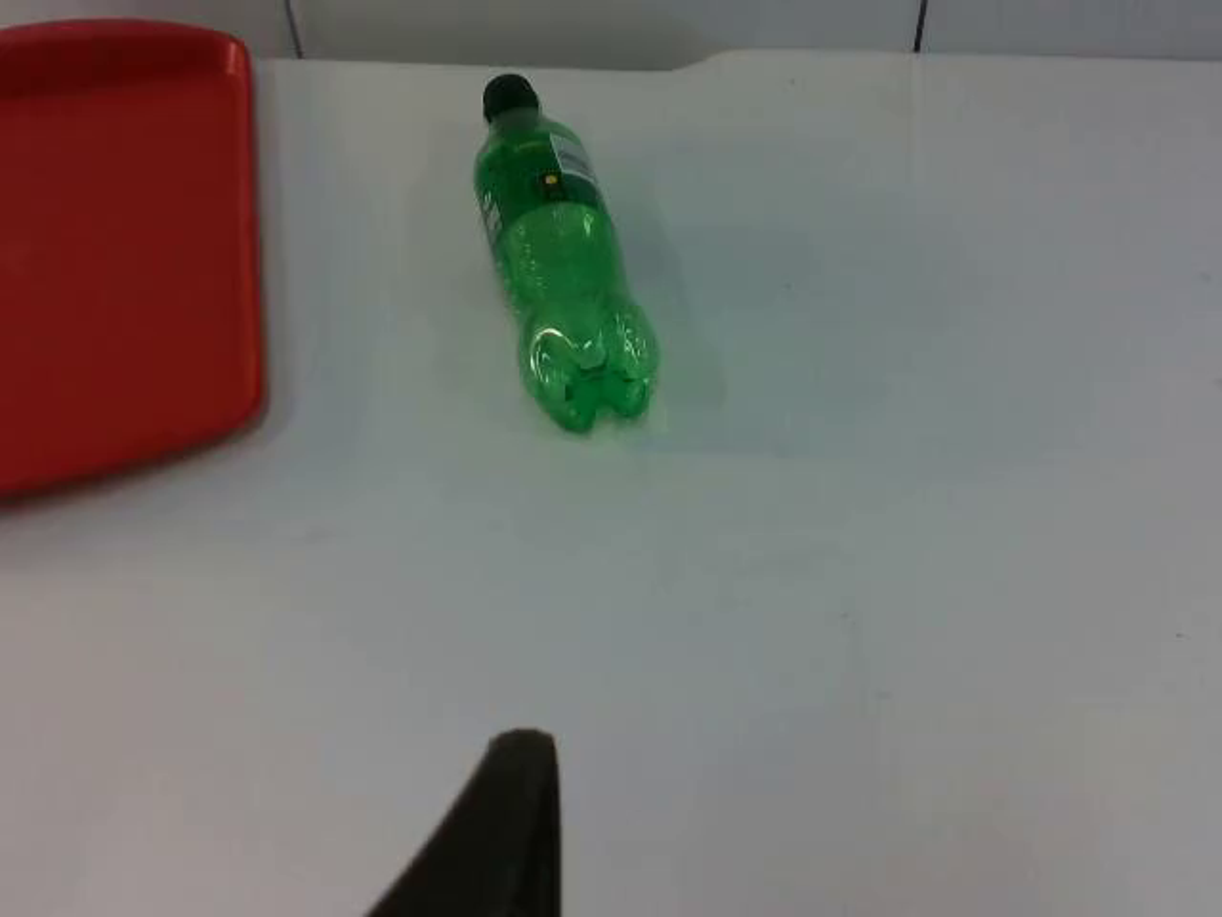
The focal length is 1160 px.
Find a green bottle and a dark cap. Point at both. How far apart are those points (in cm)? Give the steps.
Green bottle: pixel (587, 348), depth ≈ 48.7 cm
Dark cap: pixel (506, 94), depth ≈ 63.6 cm
Difference across the image ≈ 16.3 cm
Depth difference = 63.6 − 48.7 = 14.9 cm
Straight-line distance = √(difference across the image² + depth difference²) = √(16.3² + 14.9²) = 22.1 cm
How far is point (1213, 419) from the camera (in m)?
0.51
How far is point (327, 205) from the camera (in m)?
0.64
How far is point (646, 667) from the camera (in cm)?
44.0
